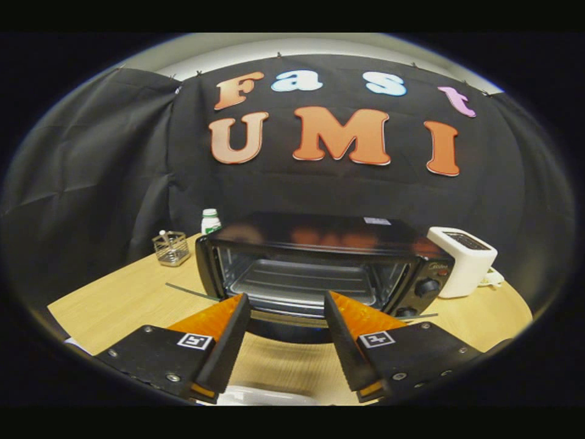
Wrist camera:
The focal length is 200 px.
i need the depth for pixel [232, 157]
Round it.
32 in
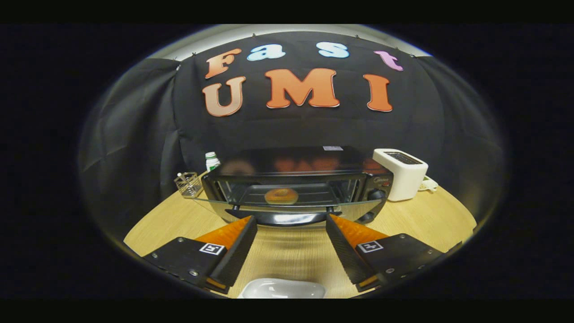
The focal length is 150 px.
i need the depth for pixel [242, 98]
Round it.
27 in
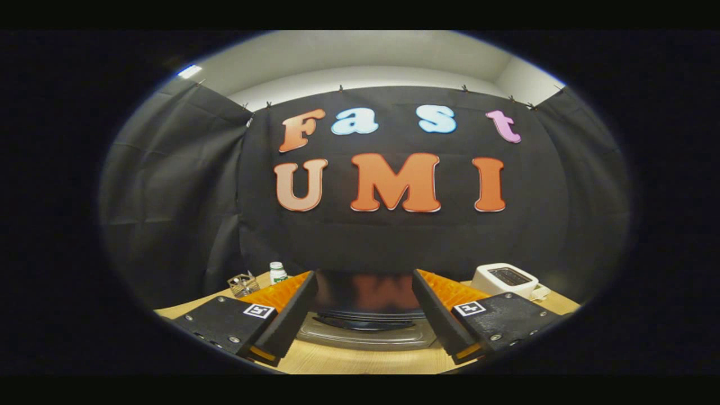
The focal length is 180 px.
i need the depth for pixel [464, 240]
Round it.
27 in
